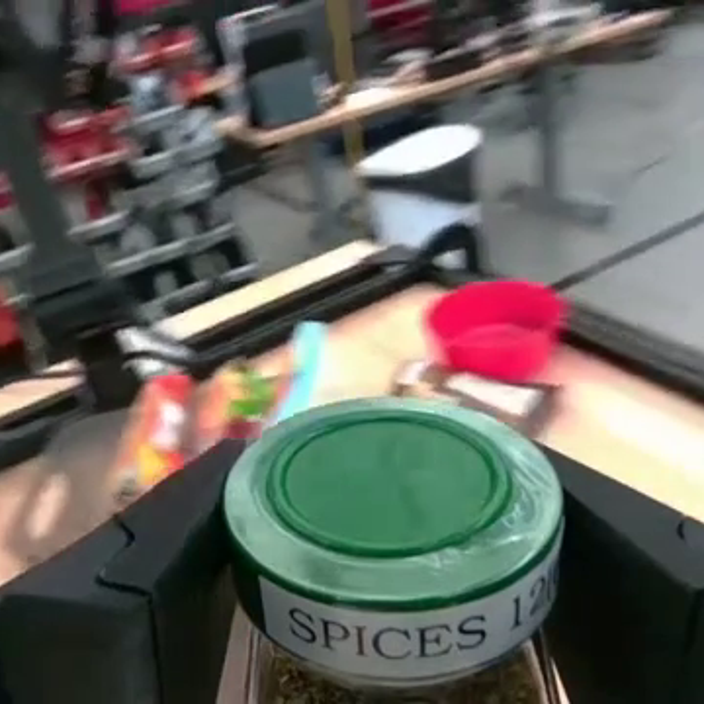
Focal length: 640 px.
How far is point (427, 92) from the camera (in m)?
2.303
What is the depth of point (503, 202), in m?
3.338
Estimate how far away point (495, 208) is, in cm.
328.7
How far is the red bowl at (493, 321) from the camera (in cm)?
57.1
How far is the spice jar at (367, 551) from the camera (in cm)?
7.4
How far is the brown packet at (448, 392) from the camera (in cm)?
49.1
